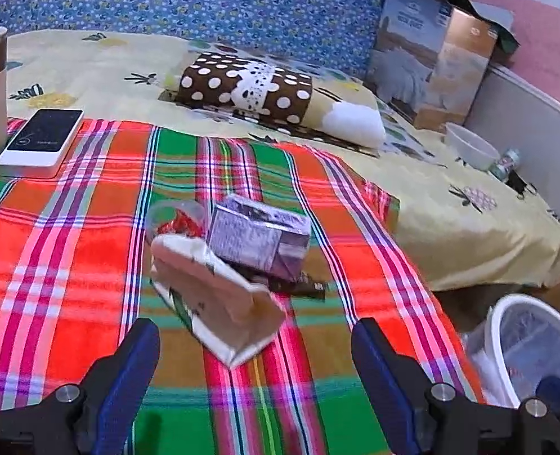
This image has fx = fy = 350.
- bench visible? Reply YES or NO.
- NO
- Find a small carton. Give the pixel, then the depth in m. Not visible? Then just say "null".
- (x=259, y=237), 0.24 m
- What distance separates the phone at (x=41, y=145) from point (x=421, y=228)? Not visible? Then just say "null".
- 0.63 m
